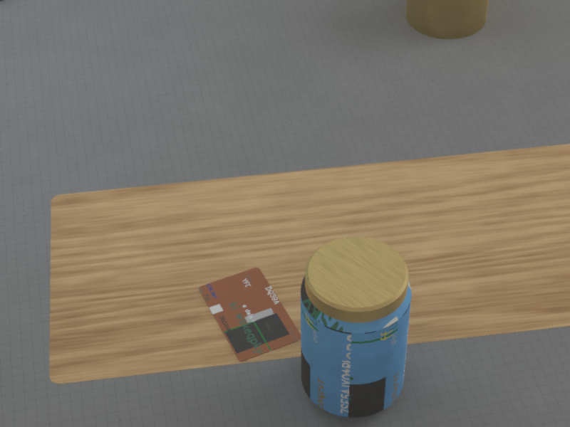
1. Please compute the straight-line distance between the jar at (354, 326) and the card at (249, 314).
(1) 16.3cm
(2) 34.5cm
1
2. the camera and the card at (249, 314) less than 51cm apart?
(1) No
(2) Yes
1
3. Tell me how far into the scene point (306, 378) sits, measured from the camera.
(1) 151.1cm
(2) 86.6cm
2
4. Camera distance of point (323, 265)?
(1) 42.9cm
(2) 81.6cm
2
5. checking depth order, the jar at (354, 326) or point (194, 249) nearer the camera?
(1) point (194, 249)
(2) the jar at (354, 326)
2
6. Pick the nearer of point (391, 304) and point (116, 220).
(1) point (116, 220)
(2) point (391, 304)
2
